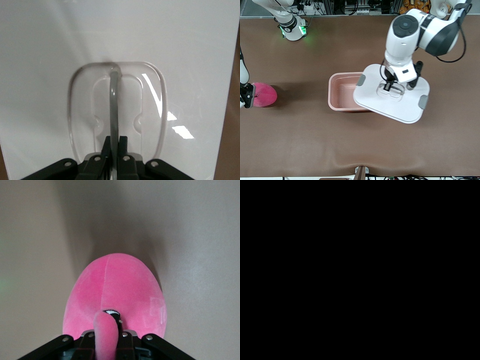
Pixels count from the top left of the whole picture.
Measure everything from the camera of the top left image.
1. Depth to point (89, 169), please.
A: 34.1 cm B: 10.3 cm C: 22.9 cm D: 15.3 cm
B: 10.3 cm
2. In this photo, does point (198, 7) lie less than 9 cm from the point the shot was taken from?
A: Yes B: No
B: No
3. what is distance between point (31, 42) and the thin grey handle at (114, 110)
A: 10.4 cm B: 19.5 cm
A: 10.4 cm
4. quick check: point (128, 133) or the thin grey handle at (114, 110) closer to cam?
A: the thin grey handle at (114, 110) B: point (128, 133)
A: the thin grey handle at (114, 110)
